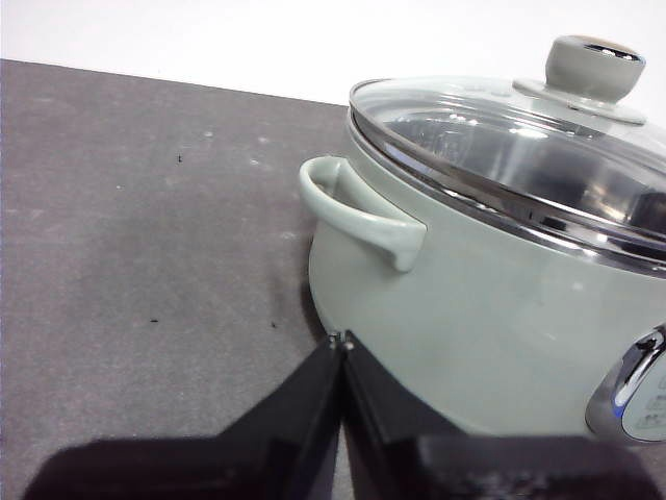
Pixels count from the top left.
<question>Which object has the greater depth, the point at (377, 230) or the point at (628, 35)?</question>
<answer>the point at (628, 35)</answer>
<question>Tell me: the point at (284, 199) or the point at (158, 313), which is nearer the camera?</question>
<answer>the point at (158, 313)</answer>
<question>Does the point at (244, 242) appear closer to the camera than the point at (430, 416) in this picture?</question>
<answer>no</answer>
